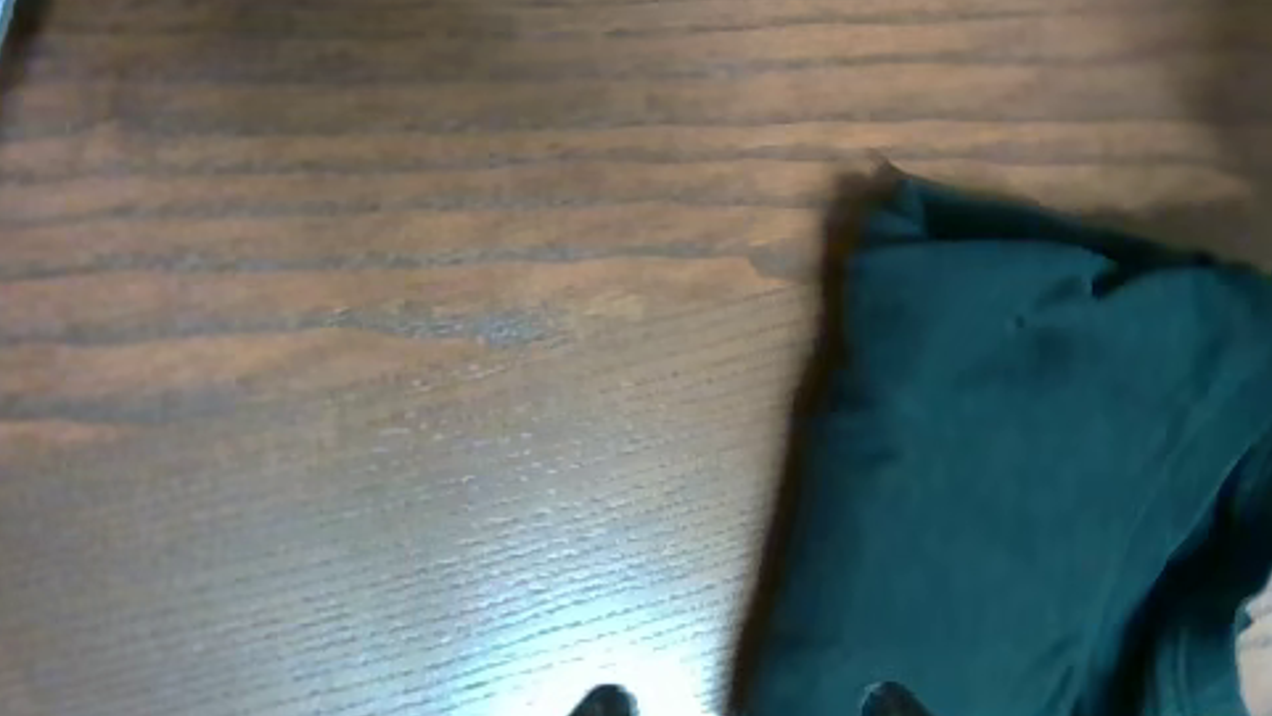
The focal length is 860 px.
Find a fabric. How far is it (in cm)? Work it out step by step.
Pixel: (1074, 421)
Endpoints: (799, 476), (1266, 583)
Size in the image = sqrt((1266 - 799)**2 + (583 - 476)**2) = 479 px
True size ~ 14.6 cm
Distance = focal length * true size / size in the image = 860 * 14.6 / 479 = 26.2 cm
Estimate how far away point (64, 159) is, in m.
0.197
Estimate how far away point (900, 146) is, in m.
0.265
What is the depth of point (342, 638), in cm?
22.4
